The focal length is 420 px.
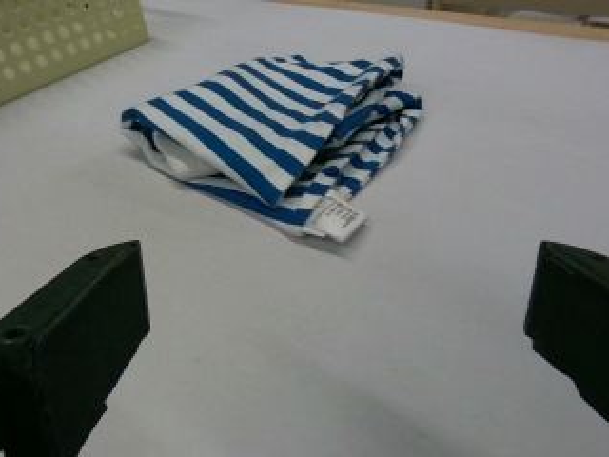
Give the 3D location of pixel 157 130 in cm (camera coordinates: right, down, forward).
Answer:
(-8.7, -5.8, 24.2)

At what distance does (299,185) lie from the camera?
0.220m

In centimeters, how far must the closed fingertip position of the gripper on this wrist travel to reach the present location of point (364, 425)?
6.5

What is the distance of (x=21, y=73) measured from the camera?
35.7cm

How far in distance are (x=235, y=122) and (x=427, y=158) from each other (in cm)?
11.4

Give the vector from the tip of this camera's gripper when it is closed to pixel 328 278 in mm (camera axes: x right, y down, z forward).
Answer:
(3, 16, 71)

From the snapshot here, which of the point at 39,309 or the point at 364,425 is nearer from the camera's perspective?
the point at 39,309

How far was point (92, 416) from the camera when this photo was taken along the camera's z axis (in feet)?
0.229

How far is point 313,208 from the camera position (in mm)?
203

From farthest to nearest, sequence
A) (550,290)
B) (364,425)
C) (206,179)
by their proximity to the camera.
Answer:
(206,179), (364,425), (550,290)

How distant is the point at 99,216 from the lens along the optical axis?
0.757 feet

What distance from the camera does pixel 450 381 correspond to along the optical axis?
145 mm

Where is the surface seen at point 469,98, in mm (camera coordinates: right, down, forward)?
(116, -92, 291)

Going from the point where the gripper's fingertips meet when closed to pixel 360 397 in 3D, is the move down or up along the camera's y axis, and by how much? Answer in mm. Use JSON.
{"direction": "down", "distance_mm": 52}

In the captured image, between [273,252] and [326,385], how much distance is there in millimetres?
71

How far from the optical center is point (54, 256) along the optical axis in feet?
0.687

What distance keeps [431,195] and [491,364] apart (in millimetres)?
96

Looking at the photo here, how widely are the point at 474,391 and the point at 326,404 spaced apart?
0.051 m

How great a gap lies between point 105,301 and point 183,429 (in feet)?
0.287

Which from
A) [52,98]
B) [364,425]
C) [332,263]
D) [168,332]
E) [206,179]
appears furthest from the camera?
[52,98]

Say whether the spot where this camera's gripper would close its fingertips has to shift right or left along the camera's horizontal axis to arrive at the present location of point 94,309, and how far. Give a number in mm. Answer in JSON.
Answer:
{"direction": "left", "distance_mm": 43}

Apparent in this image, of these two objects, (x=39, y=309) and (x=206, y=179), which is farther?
(x=206, y=179)

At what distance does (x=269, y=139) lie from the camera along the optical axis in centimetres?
22.8

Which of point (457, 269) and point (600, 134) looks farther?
point (600, 134)

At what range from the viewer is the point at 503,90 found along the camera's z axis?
294 mm

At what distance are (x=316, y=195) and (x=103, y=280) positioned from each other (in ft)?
0.473

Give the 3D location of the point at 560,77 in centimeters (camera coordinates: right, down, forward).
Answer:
(18.6, -11.0, 30.2)
